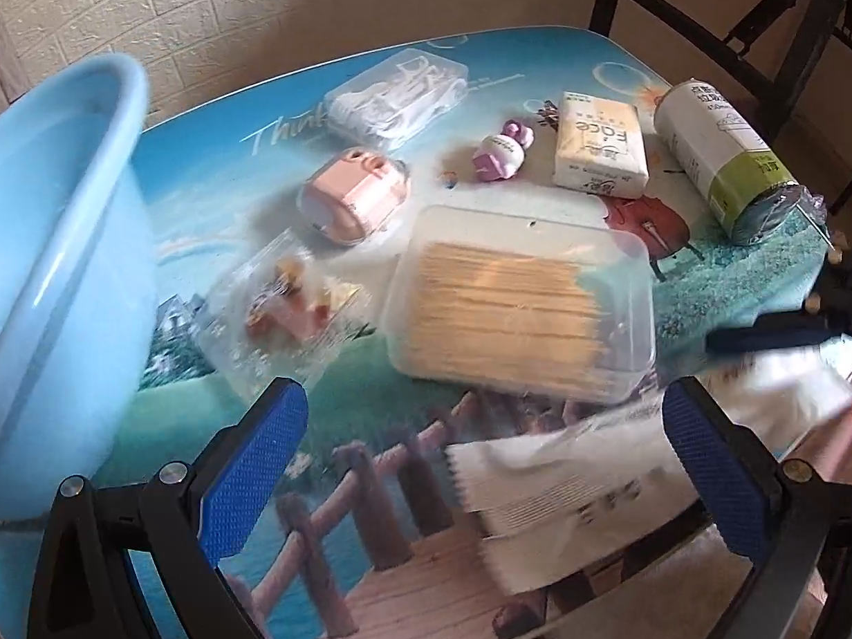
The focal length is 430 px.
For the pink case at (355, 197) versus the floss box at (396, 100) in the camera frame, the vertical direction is down.
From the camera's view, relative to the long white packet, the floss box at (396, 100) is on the left.
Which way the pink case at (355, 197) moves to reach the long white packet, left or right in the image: right.
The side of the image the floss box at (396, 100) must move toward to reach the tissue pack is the right.
